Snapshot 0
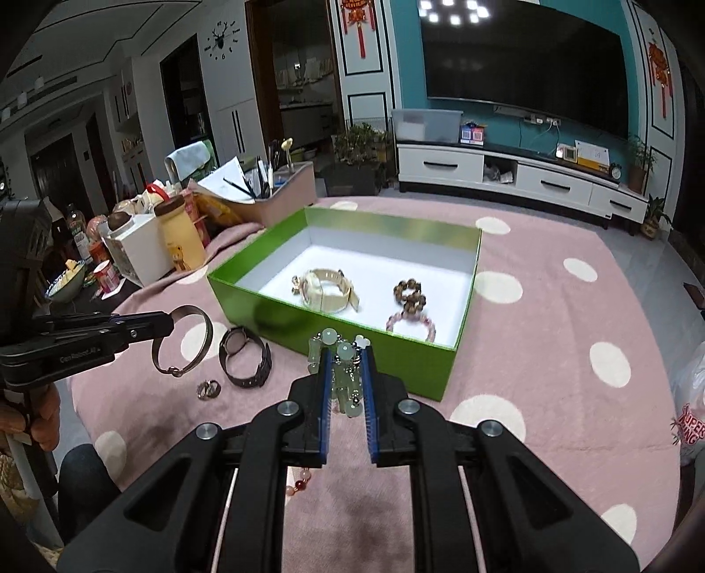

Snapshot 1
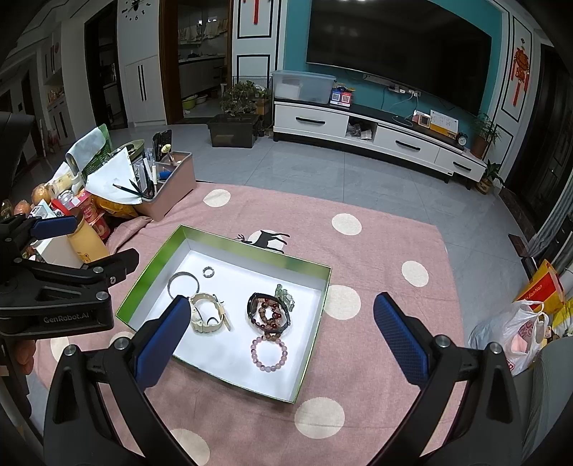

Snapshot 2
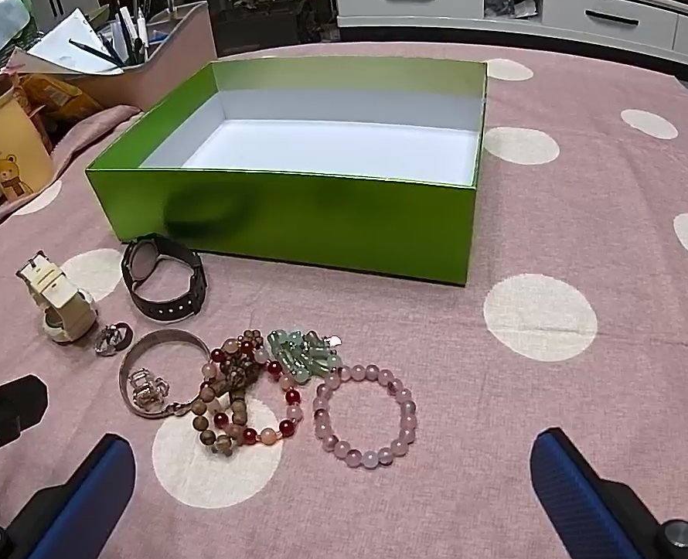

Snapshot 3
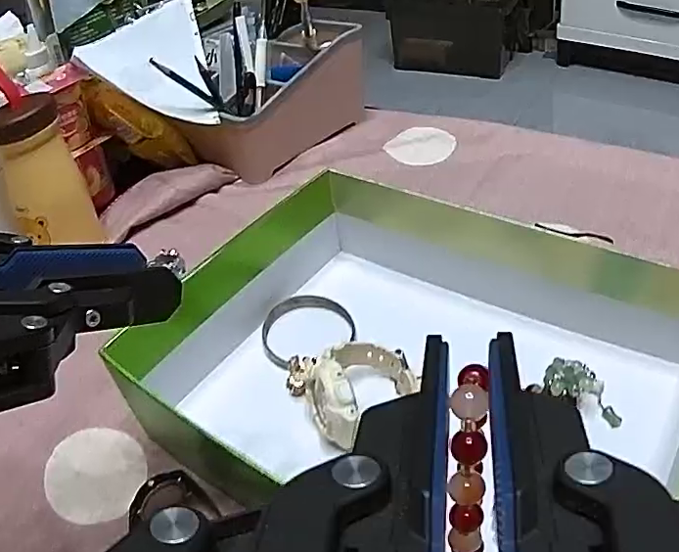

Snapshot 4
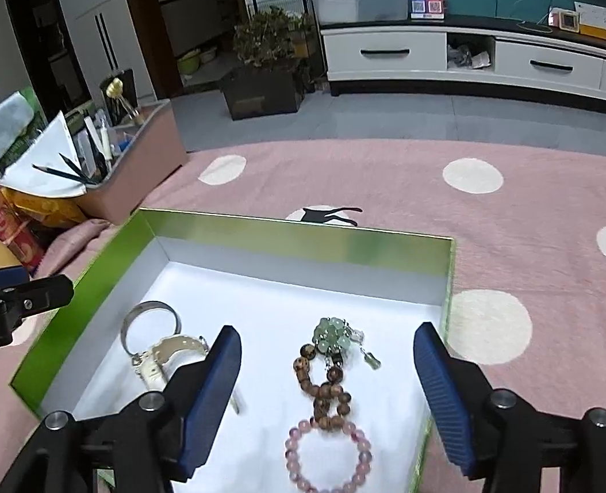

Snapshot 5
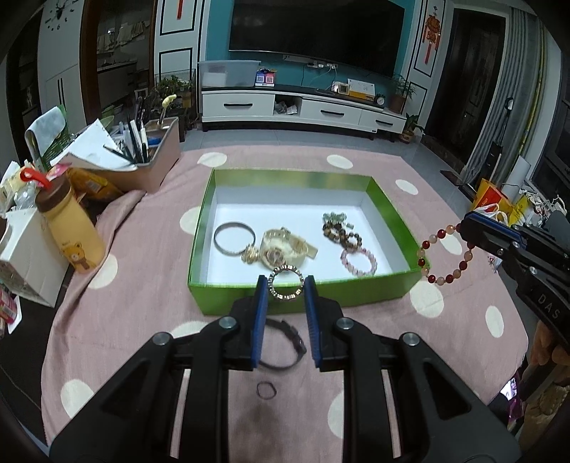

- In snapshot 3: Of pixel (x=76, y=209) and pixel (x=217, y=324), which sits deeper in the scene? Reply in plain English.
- Pixel (x=76, y=209) is deeper.
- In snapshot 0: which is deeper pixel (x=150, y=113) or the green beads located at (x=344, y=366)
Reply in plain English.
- Pixel (x=150, y=113), I'd say.
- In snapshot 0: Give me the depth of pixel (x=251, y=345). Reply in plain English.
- Somewhere near 295 millimeters.
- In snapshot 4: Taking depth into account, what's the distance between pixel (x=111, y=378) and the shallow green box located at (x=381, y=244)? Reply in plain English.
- I get 251 millimeters.
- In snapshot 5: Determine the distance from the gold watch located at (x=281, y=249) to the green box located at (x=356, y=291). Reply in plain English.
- I'd say 101 millimeters.
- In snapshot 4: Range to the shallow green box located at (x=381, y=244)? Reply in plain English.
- The shallow green box located at (x=381, y=244) sits about 233 millimeters away.
